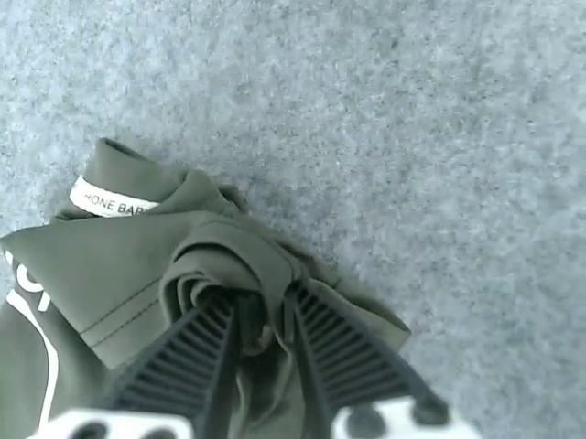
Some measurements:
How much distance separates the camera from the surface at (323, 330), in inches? 4.0 in
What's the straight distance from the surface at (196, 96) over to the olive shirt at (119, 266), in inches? 3.5 in
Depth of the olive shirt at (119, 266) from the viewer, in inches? 5.5 in
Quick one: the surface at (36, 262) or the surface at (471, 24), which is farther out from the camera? The surface at (471, 24)
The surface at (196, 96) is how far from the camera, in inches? 7.4 in
